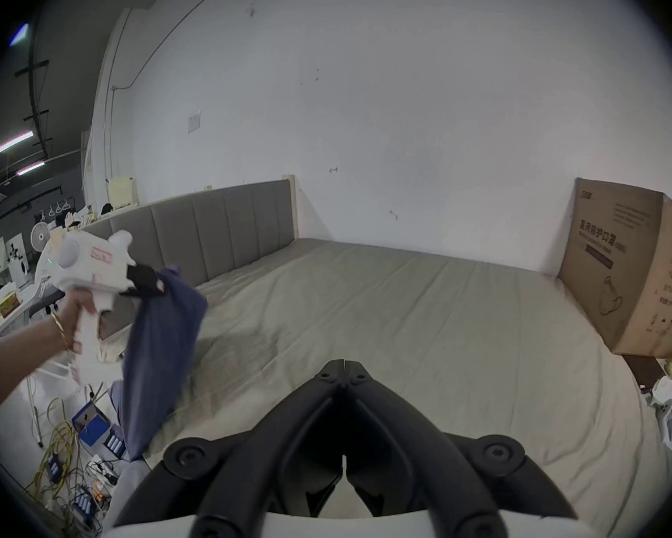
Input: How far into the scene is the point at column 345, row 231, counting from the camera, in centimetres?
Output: 123.1
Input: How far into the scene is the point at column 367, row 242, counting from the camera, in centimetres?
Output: 119.6
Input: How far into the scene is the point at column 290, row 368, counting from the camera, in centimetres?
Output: 42.5
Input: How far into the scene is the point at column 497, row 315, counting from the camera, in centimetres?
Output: 53.6
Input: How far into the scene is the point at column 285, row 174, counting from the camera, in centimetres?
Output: 126.1
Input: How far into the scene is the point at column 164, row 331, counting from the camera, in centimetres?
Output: 31.2
